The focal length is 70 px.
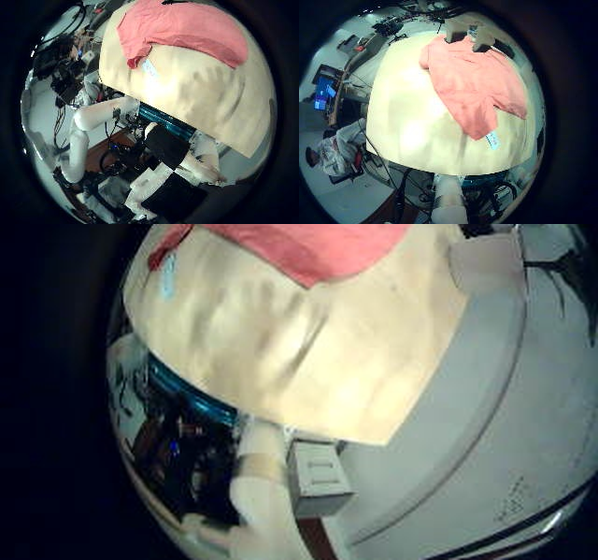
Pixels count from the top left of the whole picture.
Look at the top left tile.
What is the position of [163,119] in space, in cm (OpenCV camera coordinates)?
(8.8, 4.7, 36.4)

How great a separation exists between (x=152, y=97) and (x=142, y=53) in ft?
0.60

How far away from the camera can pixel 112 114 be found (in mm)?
307

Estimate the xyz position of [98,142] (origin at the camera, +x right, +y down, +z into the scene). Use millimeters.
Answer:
(-1104, 733, 1315)

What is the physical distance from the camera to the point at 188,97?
21.7cm

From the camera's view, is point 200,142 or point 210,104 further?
point 200,142

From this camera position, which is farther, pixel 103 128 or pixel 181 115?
pixel 103 128

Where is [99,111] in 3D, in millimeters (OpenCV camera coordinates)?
(-192, 6, 252)

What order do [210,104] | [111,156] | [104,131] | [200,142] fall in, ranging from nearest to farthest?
[210,104], [200,142], [111,156], [104,131]

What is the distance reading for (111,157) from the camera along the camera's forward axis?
1.25m

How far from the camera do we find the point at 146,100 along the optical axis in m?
0.33

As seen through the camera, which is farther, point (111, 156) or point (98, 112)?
point (111, 156)

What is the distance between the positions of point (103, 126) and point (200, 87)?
2.06 metres

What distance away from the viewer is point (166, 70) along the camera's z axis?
0.23m

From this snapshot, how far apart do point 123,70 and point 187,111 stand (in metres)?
0.37

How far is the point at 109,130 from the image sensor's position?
5.499ft

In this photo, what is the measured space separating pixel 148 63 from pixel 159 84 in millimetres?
100

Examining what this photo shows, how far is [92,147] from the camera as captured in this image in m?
1.16

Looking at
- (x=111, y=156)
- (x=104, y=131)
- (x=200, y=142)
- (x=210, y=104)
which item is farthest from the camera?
(x=104, y=131)

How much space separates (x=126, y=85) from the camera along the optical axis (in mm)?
370

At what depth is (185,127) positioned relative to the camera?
307mm

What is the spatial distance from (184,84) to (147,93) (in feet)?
0.53

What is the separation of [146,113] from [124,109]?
5.14 inches
